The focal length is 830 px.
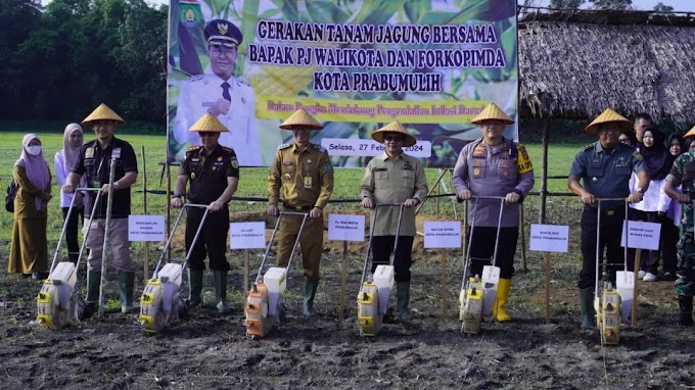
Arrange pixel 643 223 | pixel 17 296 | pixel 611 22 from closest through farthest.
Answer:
pixel 643 223
pixel 17 296
pixel 611 22

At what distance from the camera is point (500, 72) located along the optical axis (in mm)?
9836

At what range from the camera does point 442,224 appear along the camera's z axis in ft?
24.2

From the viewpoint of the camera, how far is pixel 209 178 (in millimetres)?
7809

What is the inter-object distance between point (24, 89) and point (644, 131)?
50.5m

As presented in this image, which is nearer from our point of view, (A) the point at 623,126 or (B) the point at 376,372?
(B) the point at 376,372

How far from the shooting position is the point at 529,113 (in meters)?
10.7

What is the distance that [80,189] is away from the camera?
7527 millimetres

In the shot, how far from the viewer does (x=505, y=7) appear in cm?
990

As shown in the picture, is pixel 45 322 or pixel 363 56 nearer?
pixel 45 322

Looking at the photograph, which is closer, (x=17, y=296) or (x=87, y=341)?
(x=87, y=341)

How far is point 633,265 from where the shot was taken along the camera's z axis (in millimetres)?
9680

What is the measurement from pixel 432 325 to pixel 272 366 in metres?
1.84

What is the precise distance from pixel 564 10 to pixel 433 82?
2552 millimetres

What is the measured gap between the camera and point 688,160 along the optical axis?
7.36 m

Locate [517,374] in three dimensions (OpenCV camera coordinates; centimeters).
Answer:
(124, 131, 607)

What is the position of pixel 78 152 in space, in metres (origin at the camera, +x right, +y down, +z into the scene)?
(-2.78, -0.44, 8.59)

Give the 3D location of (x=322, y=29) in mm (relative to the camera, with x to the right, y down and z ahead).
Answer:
(-296, -1965, 9867)

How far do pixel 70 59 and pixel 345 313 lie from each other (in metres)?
50.5

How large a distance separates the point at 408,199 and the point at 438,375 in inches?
72.8

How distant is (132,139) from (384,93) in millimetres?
31769

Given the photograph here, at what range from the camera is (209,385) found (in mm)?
5797

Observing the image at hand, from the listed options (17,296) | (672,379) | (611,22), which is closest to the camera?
(672,379)
